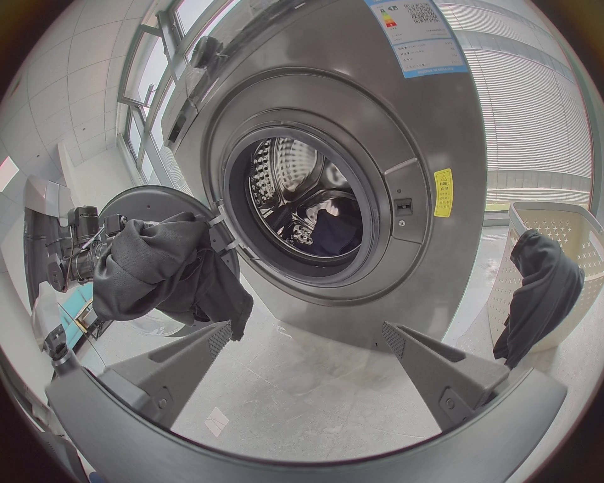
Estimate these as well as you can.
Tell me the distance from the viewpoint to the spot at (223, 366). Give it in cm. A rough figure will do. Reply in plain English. Seen from the camera, the spot at (223, 366) lies at a depth of 50 cm.
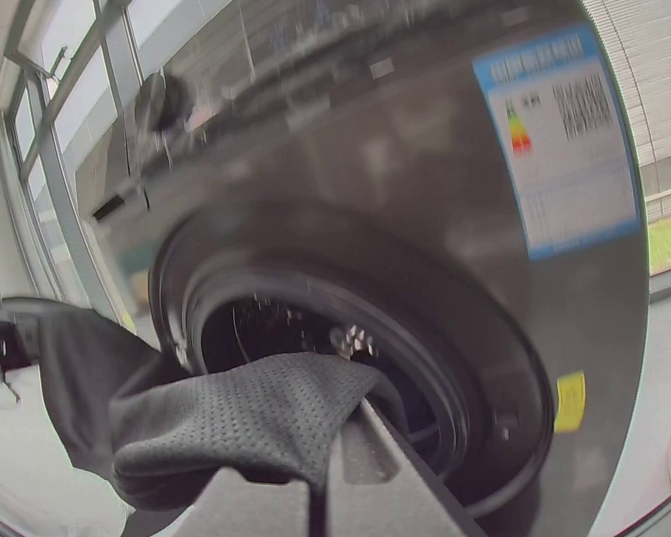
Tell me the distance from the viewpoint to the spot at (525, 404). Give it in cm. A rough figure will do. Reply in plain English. Seen from the camera, the spot at (525, 404) lies at a depth of 20 cm.
